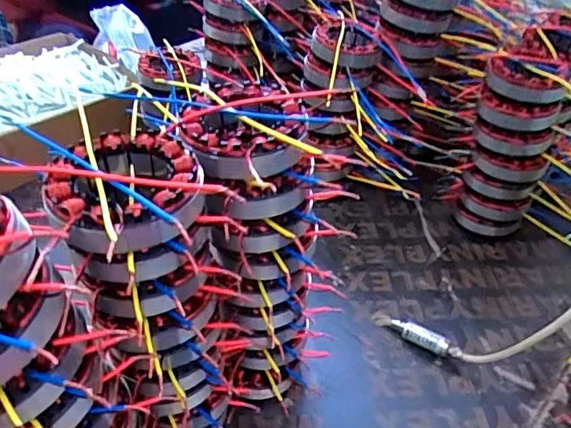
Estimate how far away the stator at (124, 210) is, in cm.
28.8
